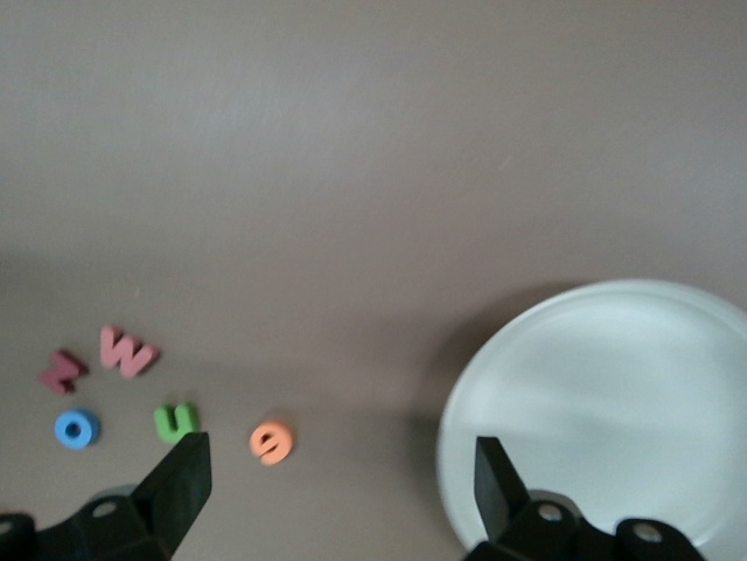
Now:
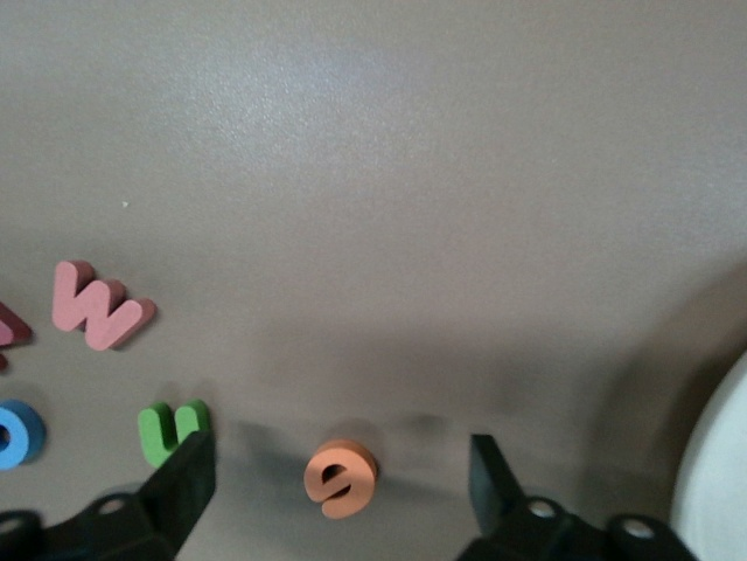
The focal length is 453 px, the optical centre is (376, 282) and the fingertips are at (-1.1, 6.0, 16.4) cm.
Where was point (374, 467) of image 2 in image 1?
[291, 432]
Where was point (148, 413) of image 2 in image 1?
[160, 410]
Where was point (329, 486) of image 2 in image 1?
[265, 446]
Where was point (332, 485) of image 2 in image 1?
[266, 445]
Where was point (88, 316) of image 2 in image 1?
[121, 358]
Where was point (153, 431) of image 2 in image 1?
[163, 421]
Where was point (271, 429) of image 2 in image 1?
[231, 414]
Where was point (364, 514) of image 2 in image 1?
[286, 460]
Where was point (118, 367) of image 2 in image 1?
[141, 386]
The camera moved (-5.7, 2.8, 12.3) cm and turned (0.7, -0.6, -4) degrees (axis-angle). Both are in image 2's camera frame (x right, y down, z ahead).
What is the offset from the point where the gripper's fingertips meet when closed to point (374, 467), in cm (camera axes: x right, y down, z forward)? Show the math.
In image 1: (291, 432)
Lens distortion: small
Corrected for the turn = (291, 432) rotated by (-0.7, 0.6, 4) degrees = (285, 432)
Shift in x = 285 - 374 = -89 px
Pixels from centre = 285 - 376 = -91 px
Depth = (focal length * move right - pixels from centre * move ahead) / shift = (453 * (-5.7) - (-91) * 12.3) / (-89) = (-2582.1 - (-1119.3)) / (-89) = -1462.8 / (-89) = 16.4 cm
Right of the camera = (x - centre x) * depth / focal length = (374 - 376) * 16.4 / 453 = -0.1 cm
Down from the camera = (y - centre y) * depth / focal length = (467 - 282) * 16.4 / 453 = 6.7 cm
From the fingertips = (right, down, depth) - fingertips = (-0.1, 6.7, 16.4) - (-1.1, 6.0, 16.4) = (1.0, 0.7, 0.0) cm
Would the fingertips close on that exact spot? yes
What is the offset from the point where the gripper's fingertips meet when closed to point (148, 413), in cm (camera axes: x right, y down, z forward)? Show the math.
In image 1: (160, 410)
Lens distortion: small, but there's too little parallax to triangulate reliably
Estimated depth ≈ 16.6 cm
Right of the camera = (x - centre x) * depth / focal length = (148 - 376) * 16.6 / 453 = -8.4 cm
Down from the camera = (y - centre y) * depth / focal length = (413 - 282) * 16.6 / 453 = 4.8 cm
From the fingertips = (right, down, depth) - fingertips = (-8.4, 4.8, 16.6) - (-1.1, 6.0, 16.4) = (-7.3, -1.2, 0.2) cm
Would the fingertips close on that exact spot? no
